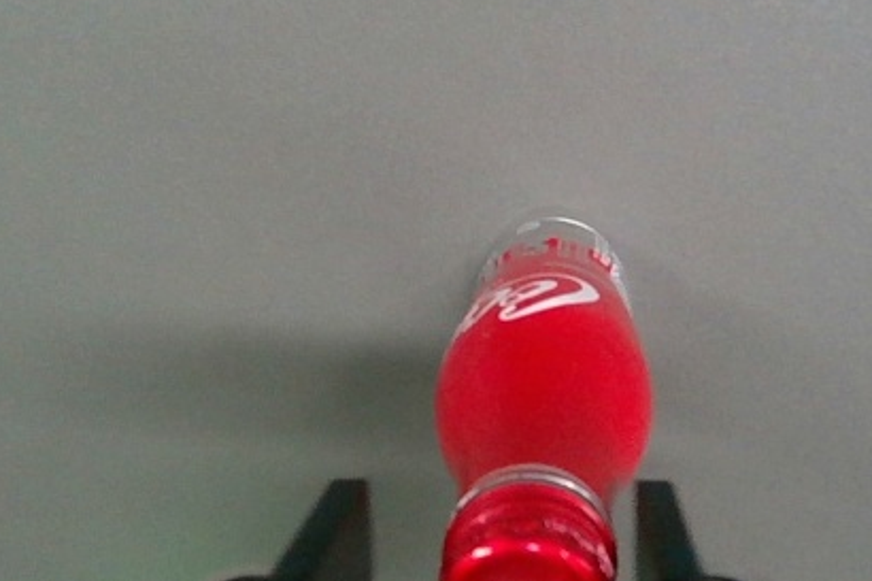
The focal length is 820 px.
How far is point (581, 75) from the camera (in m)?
0.285
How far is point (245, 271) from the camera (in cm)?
29.9
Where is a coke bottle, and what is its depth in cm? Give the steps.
Location: (543, 386)
Edge pixels: (443, 451), (643, 451)
Span in pixels = 643 - 443 = 200 px
True span ≈ 4.0 cm
Distance from the camera = focal length · true span / span in pixels = 820 · 4.0 / 200 = 16.4 cm
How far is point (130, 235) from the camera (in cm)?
29.7
